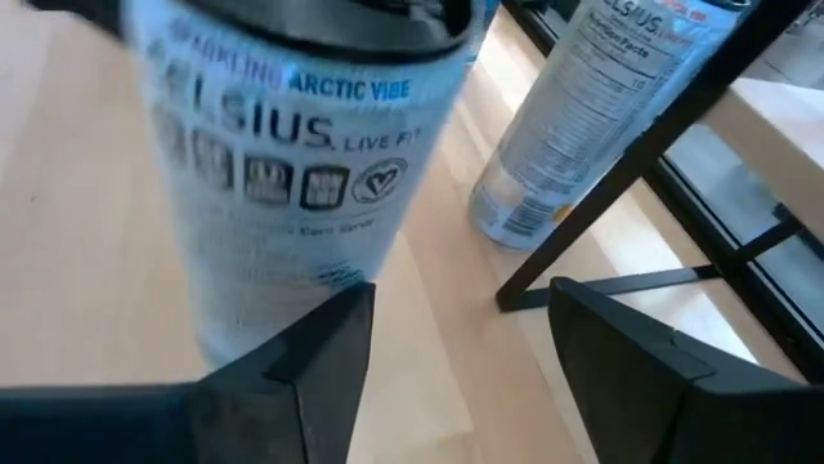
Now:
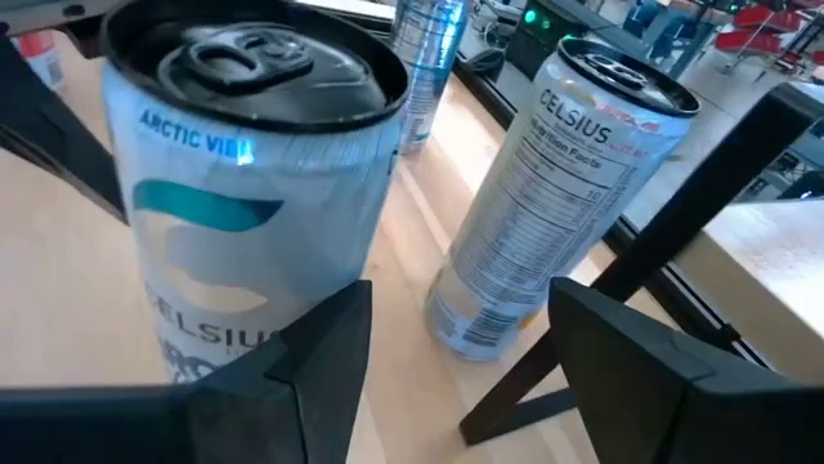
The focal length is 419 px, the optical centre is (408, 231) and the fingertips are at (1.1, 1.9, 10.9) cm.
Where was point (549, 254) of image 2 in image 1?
[590, 143]
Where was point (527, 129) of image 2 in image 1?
[583, 23]
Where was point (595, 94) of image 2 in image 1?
out of view
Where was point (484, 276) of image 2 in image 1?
[530, 166]
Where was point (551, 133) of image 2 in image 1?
[606, 24]
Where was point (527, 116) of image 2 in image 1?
[585, 13]
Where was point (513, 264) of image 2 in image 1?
[557, 154]
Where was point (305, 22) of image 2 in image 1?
out of view
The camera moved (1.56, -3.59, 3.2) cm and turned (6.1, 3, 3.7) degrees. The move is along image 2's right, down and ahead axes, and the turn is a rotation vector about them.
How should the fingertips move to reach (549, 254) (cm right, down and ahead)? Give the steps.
Same point in image 1: (590, 143)
Lens distortion: small
With the camera's turn undone = (590, 143) rotated by (-6.1, -3, -3.7) degrees = (557, 180)
Shift in y = 180 - 254 = -74 px
Pixels from centre = 180 - 231 = -51 px
Depth = (focal length · move down - pixels from centre · move ahead) / shift = (419 · (-3.59) - (-51) · 3.2) / (-74) = (-1504.21 - (-163.2)) / (-74) = -1341.01 / (-74) = 18.1 cm
Right of the camera = (x - centre x) · depth / focal length = (549 - 408) · 18.1 / 419 = 6.1 cm
Down from the camera = (y - centre y) · depth / focal length = (254 - 231) · 18.1 / 419 = 1.0 cm
Offset = (right, down, depth) - fingertips = (6.1, 1.0, 18.1) - (1.1, 1.9, 10.9) = (5.0, -0.9, 7.2) cm
Between the fingers? no
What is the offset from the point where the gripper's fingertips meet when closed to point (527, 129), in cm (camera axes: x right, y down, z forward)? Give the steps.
Same point in image 1: (583, 23)
Lens distortion: small
With the camera's turn undone = (583, 23) rotated by (-6.1, -3, -3.7) degrees = (539, 70)
Shift in y = 70 - 129 = -59 px
Pixels from centre = 70 - 231 = -161 px
Depth = (focal length · move down - pixels from centre · move ahead) / shift = (419 · (-3.59) - (-161) · 3.2) / (-59) = (-1504.21 - (-515.2)) / (-59) = -989.01 / (-59) = 16.8 cm
Right of the camera = (x - centre x) · depth / focal length = (527 - 408) · 16.8 / 419 = 4.8 cm
Down from the camera = (y - centre y) · depth / focal length = (129 - 231) · 16.8 / 419 = -4.1 cm
Offset = (right, down, depth) - fingertips = (4.8, -4.1, 16.8) - (1.1, 1.9, 10.9) = (3.7, -6.0, 5.9) cm
Between the fingers? no
